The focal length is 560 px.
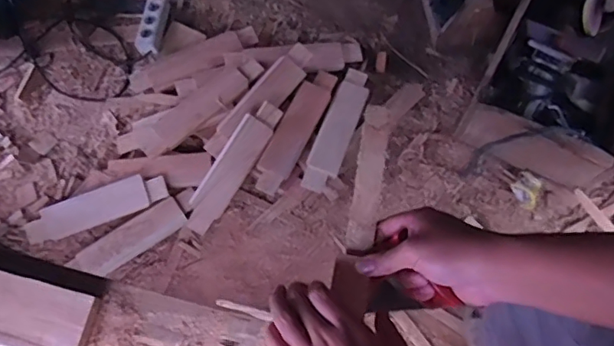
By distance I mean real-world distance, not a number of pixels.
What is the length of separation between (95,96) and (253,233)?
555mm

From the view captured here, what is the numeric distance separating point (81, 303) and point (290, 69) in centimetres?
89.9

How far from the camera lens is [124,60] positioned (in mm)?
1480

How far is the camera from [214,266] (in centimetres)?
130.2

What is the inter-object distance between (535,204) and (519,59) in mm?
340

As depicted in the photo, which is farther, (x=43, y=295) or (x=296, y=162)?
(x=296, y=162)

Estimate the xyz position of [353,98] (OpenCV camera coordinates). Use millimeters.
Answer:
(117, -189, 1410)

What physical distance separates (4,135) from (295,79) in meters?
0.736

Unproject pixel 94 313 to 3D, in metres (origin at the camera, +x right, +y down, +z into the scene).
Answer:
(-0.231, 0.153, 0.606)

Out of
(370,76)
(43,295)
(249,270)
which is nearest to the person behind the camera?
(43,295)

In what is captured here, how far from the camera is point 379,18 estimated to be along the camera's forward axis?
150.5 centimetres

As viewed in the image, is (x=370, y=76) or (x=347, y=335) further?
(x=370, y=76)

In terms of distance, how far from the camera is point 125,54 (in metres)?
1.484

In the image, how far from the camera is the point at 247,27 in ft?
4.949

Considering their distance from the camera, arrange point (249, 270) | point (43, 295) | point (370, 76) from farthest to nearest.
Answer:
1. point (370, 76)
2. point (249, 270)
3. point (43, 295)

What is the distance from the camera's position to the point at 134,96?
143.8cm

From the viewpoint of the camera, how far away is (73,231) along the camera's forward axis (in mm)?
1326

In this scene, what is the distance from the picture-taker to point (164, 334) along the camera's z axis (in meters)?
0.609

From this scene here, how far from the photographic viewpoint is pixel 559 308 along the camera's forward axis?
452 millimetres

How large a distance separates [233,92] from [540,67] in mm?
703

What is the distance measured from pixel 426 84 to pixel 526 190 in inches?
14.32

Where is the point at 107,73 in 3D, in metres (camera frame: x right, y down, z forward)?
(-0.522, -0.260, 1.461)

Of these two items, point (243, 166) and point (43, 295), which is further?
point (243, 166)
